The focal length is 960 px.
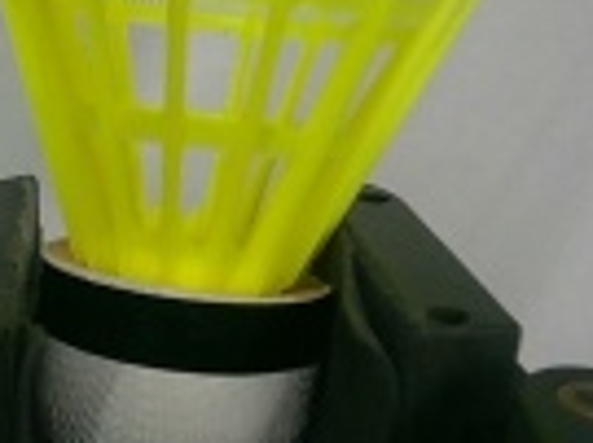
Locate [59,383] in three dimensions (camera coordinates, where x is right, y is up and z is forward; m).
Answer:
(-0.023, -0.016, 0.091)

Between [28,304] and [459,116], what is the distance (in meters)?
0.113

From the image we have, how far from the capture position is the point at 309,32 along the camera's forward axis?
0.262 ft

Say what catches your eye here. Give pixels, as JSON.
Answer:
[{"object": "shuttlecock", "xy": [204, 164]}]

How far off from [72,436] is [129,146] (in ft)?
0.097

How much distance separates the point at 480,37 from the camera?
18.7 centimetres

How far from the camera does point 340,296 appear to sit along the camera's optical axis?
0.094 meters

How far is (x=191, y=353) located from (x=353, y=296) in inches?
0.67

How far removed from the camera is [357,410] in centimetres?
8.7

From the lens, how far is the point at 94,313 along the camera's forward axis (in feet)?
0.290

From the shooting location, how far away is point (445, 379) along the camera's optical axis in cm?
8.1

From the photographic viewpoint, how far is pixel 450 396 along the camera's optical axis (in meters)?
0.081

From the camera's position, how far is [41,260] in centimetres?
9.4

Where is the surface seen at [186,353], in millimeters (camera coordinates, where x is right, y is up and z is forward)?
(-10, -12, 87)
